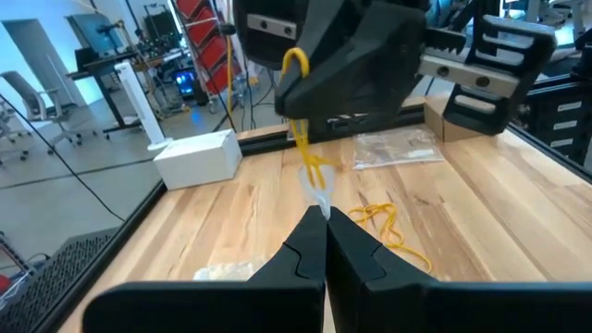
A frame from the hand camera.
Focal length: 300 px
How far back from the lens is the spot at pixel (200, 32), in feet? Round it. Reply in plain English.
About 11 ft.
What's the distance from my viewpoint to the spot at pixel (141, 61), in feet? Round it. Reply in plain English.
Its depth is about 12 ft.
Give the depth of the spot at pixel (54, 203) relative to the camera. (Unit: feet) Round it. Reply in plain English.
I'd estimate 9 ft.
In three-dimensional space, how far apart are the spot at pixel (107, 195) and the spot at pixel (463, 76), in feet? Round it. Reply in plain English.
Straight line: 9 ft.
